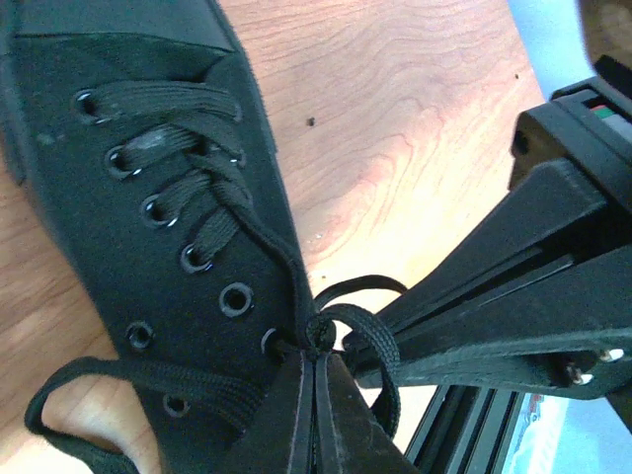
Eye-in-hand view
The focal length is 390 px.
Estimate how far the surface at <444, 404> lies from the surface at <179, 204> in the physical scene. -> As the crow flies, the surface at <179, 204> to the surface at <444, 404> is 9.1 inches.
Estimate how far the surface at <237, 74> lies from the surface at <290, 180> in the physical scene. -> As the crow flies, the surface at <290, 180> to the surface at <237, 74> is 3.2 inches.
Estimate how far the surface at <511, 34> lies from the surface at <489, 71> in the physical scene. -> As the crow flies, the surface at <489, 71> to the surface at <511, 34> is 4.6 inches.
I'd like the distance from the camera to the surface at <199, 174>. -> Measured from the camera, the surface at <199, 174> is 4.4 inches away.
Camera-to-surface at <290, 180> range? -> The camera sees the surface at <290, 180> at a depth of 7.8 inches.
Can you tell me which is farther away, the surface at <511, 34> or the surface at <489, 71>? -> In terms of distance to the camera, between the surface at <511, 34> and the surface at <489, 71> the larger belongs to the surface at <511, 34>.
